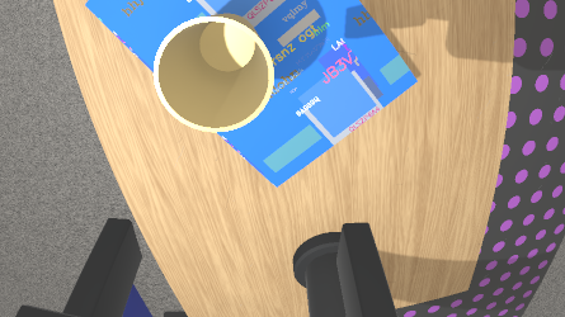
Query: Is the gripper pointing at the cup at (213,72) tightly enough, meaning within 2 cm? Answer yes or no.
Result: No
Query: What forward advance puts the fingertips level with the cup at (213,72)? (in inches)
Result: 7.6
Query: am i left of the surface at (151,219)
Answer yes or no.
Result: No
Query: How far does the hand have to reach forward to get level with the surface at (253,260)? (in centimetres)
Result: 22.1
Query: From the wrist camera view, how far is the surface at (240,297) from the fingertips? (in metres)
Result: 0.393
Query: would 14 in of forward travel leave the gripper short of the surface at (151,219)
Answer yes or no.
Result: No
